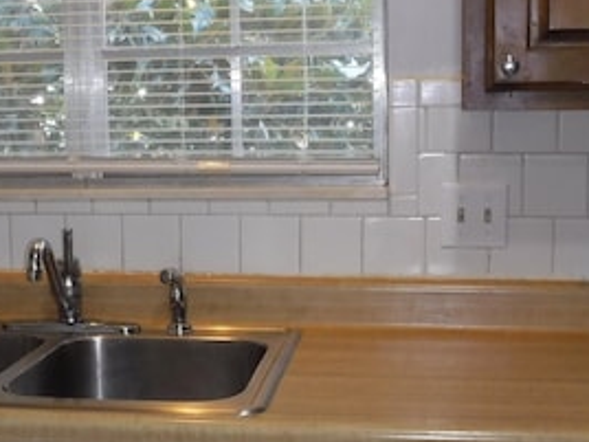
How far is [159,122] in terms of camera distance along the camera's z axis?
241 cm

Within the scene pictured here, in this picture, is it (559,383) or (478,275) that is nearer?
(559,383)

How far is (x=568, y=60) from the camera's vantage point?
1.91m

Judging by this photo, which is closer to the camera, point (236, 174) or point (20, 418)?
point (20, 418)

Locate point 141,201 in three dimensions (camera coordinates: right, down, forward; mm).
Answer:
(-299, -39, 2374)

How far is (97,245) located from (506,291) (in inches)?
31.0

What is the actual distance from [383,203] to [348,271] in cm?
14

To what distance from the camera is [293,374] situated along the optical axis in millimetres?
1954

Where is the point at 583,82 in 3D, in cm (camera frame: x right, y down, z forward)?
(43, -21, 192)

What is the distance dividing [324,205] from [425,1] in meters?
0.41

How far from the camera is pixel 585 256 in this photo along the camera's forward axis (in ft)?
7.49

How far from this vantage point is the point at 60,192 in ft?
7.85

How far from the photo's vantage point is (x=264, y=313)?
7.65ft

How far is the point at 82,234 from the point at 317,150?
0.49 metres

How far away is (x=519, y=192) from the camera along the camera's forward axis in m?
2.28

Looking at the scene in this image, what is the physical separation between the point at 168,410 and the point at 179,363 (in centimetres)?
51

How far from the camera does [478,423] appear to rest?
169 cm

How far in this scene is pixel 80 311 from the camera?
7.60ft

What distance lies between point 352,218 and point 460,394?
1.86 ft

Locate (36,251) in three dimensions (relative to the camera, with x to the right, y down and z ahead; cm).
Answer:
(-48, 6, 224)

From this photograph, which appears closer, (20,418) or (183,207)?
(20,418)
